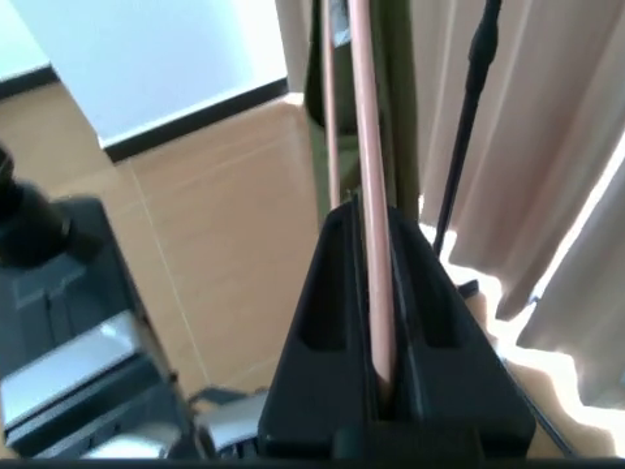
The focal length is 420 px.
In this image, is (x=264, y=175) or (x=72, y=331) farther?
(x=264, y=175)

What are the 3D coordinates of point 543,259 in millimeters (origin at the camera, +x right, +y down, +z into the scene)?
(464, 51, 818)

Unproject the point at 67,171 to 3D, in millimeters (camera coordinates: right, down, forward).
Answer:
(-1044, -270, 1842)

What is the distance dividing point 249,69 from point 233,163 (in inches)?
17.95

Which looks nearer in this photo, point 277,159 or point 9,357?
point 9,357

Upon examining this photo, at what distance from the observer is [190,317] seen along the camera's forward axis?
132.8 cm

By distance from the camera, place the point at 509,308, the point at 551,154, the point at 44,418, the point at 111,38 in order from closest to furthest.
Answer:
the point at 44,418
the point at 551,154
the point at 509,308
the point at 111,38

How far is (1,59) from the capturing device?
2184 mm

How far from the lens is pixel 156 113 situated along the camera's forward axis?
1.797m

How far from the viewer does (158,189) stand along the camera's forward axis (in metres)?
1.688

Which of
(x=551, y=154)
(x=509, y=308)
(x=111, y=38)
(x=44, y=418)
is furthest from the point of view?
(x=111, y=38)

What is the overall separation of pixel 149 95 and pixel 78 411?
156.3 centimetres

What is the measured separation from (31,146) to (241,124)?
1.007m

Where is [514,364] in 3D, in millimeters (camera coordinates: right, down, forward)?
(511, 327, 1032)

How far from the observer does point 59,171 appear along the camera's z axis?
1.850 m

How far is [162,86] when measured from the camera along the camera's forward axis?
1723 millimetres

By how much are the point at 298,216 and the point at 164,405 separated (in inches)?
41.74

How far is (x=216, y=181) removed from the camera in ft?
5.410

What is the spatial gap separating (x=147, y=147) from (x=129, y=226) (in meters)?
0.419

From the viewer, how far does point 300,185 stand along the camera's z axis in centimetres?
153.0

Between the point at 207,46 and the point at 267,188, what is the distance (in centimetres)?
63.2

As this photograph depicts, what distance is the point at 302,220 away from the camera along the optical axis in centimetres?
144.7
